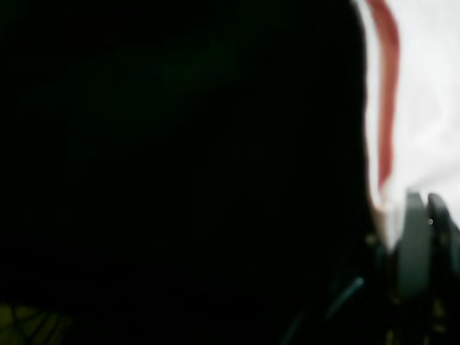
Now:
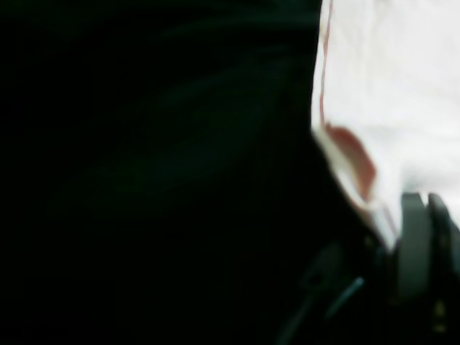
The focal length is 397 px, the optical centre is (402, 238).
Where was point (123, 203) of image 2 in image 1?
[145, 102]
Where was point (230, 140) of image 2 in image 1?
[277, 47]
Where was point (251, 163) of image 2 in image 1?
[300, 74]
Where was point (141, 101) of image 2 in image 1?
out of view
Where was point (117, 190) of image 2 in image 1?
[140, 87]
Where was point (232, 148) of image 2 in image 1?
[279, 56]
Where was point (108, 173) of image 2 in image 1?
[132, 68]
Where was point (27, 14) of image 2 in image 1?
out of view
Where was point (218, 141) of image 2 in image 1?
[263, 47]
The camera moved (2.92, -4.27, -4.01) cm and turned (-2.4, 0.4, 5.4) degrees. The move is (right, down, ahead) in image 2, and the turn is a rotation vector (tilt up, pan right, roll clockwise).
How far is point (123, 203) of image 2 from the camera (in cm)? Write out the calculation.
Same point in image 1: (145, 102)
Lens distortion: small
Corrected for the turn = (145, 102) rotated by (2.4, -0.4, -5.4) degrees = (125, 108)
Disparity in y = 108 - 203 = -95 px
Pixels from centre = 108 - 238 = -130 px
Depth = (focal length * move down - pixels from centre * move ahead) / disparity = (397 * (-4.27) - (-130) * (-4.01)) / (-95) = (-1695.19 - 521.3) / (-95) = -2216.49 / (-95) = 23.3 cm
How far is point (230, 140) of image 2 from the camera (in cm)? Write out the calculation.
Same point in image 1: (277, 47)
Lens distortion: small
Corrected for the turn = (277, 47) rotated by (2.4, -0.4, -5.4) degrees = (253, 39)
Disparity in y = 39 - 140 = -101 px
Pixels from centre = 39 - 238 = -199 px
Depth = (focal length * move down - pixels from centre * move ahead) / disparity = (397 * (-4.27) - (-199) * (-4.01)) / (-101) = (-1695.19 - 797.99) / (-101) = -2493.18 / (-101) = 24.7 cm
